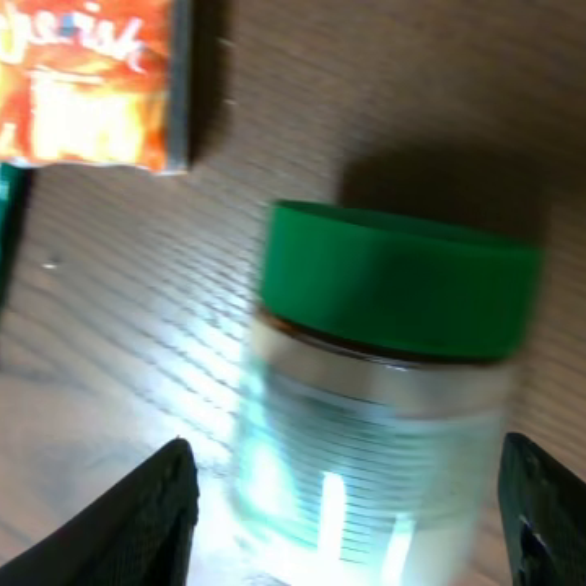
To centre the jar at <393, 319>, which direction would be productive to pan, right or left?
right
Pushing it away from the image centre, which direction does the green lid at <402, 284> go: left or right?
right
